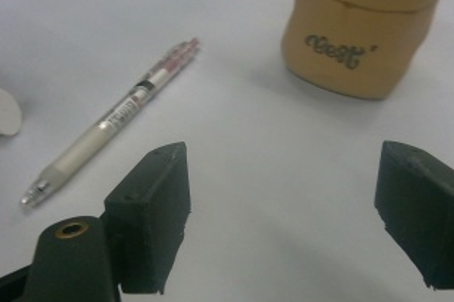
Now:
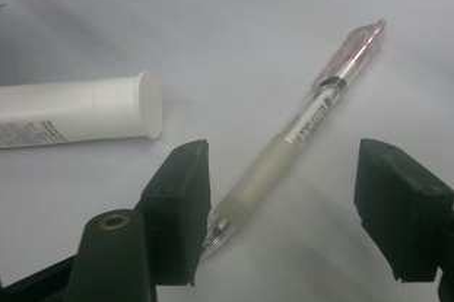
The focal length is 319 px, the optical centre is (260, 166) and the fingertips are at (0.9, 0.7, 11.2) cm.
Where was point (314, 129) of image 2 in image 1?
[125, 118]
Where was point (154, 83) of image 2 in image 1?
[8, 95]
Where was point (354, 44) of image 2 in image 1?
[168, 56]
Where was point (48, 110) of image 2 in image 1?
out of view
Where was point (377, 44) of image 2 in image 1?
[189, 55]
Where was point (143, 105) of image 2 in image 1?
out of view
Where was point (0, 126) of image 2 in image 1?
out of view
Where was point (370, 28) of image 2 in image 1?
[184, 45]
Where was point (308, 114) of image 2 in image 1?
[119, 108]
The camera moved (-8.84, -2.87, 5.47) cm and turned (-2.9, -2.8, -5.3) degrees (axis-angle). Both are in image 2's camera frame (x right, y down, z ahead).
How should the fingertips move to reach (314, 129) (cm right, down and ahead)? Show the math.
Match in image 1: (125, 118)
Lens distortion: small
With the camera's turn undone = (125, 118) rotated by (2.9, 2.8, 5.3) degrees = (147, 91)
Parallax in x = 147 - 314 = -167 px
Pixels from centre = 147 - 260 = -113 px
Depth = (focal length · move right - pixels from centre · move ahead) / parallax = (319 · (-8.84) - (-113) · 5.47) / (-167) = (-2819.96 - (-618.11)) / (-167) = -2201.85 / (-167) = 13.2 cm
Right of the camera = (x - centre x) · depth / focal length = (314 - 260) · 13.2 / 319 = 2.2 cm
Down from the camera = (y - centre y) · depth / focal length = (129 - 166) · 13.2 / 319 = -1.5 cm
Offset = (right, down, depth) - fingertips = (2.2, -1.5, 13.2) - (0.9, 0.7, 11.2) = (1.3, -2.2, 2.0) cm
Would the fingertips close on that exact spot? no
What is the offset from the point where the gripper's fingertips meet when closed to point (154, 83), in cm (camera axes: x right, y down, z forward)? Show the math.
Match in image 1: (8, 95)
Lens distortion: small
With the camera's turn undone = (8, 95) rotated by (2.9, 2.8, 5.3) degrees = (37, 59)
Parallax in x = 37 - 154 = -117 px
Pixels from centre = 37 - 260 = -223 px
Depth = (focal length · move right - pixels from centre · move ahead) / parallax = (319 · (-8.84) - (-223) · 5.47) / (-117) = (-2819.96 - (-1219.81)) / (-117) = -1600.15 / (-117) = 13.7 cm
Right of the camera = (x - centre x) · depth / focal length = (154 - 260) · 13.7 / 319 = -4.6 cm
Down from the camera = (y - centre y) · depth / focal length = (83 - 166) · 13.7 / 319 = -3.6 cm
Offset = (right, down, depth) - fingertips = (-4.6, -3.6, 13.7) - (0.9, 0.7, 11.2) = (-5.5, -4.3, 2.5) cm
Would the fingertips close on that exact spot? no
